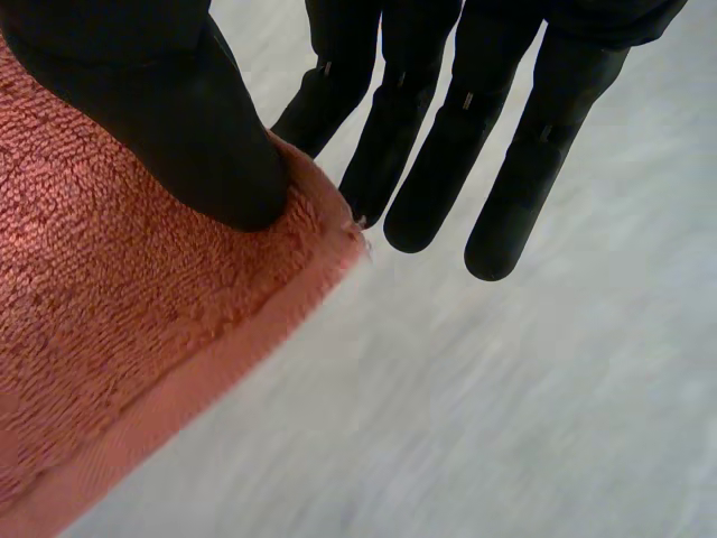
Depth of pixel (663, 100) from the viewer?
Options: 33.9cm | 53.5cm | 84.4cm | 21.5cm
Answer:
53.5cm
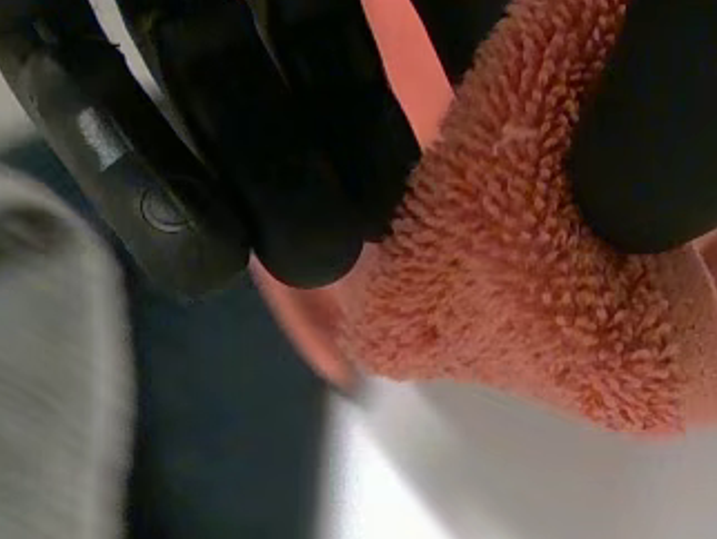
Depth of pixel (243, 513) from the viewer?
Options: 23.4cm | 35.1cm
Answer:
23.4cm
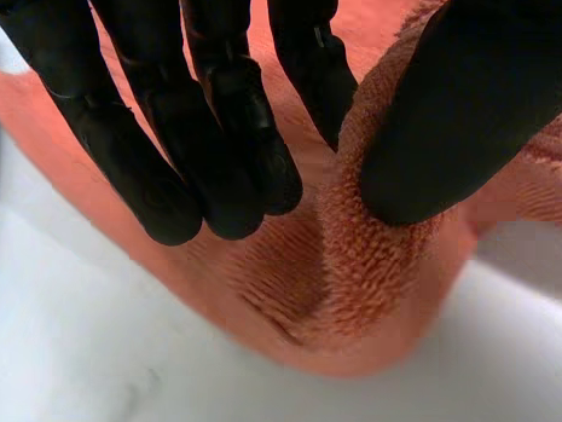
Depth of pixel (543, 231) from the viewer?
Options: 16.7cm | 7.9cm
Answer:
16.7cm
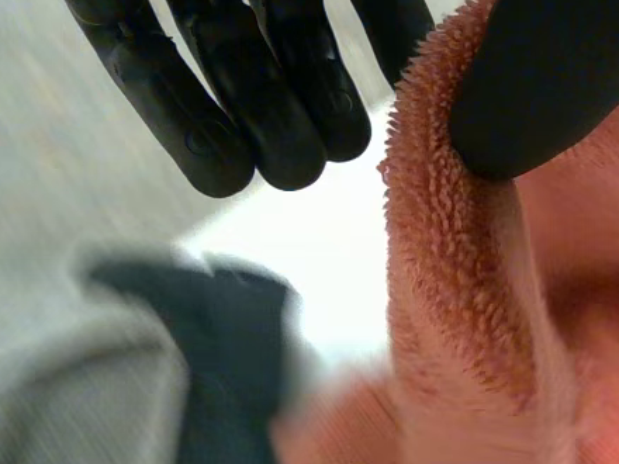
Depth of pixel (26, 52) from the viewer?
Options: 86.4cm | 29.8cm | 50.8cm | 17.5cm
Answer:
50.8cm
